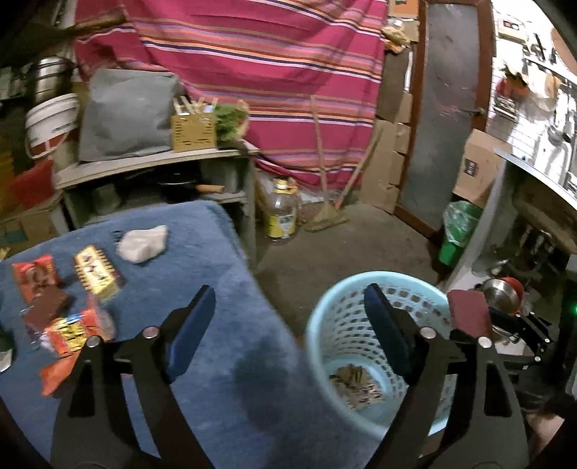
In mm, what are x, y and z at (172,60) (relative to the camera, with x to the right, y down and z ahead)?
(-534, -780, 694)

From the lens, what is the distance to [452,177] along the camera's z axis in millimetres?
1104

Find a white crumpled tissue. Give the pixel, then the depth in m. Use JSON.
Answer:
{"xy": [142, 244], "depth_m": 0.283}

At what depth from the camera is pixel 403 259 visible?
3.848 ft

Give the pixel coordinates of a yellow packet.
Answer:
(96, 272)

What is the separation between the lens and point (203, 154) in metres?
0.65

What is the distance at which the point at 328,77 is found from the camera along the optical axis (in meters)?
1.12

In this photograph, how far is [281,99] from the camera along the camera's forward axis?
107.8 cm

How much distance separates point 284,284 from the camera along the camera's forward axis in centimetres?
97.4

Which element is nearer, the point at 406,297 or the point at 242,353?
the point at 242,353

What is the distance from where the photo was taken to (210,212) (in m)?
0.45

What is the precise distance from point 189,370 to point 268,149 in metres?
1.19

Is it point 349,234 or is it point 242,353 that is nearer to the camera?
point 242,353

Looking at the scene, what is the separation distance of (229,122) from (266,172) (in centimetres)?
45.9

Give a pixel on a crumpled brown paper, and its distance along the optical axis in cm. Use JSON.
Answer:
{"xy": [355, 384], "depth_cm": 33.2}

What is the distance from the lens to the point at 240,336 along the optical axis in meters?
0.21

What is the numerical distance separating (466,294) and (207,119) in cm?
81.5

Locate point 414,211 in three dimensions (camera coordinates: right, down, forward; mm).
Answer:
(923, -132, 1447)

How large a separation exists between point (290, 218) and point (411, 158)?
3.261ft

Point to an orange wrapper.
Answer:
[69, 336]

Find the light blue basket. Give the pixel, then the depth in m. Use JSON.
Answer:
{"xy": [346, 299], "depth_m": 0.305}

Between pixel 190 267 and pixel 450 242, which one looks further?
pixel 450 242

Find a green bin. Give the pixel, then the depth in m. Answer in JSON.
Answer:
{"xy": [458, 235], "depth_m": 0.791}
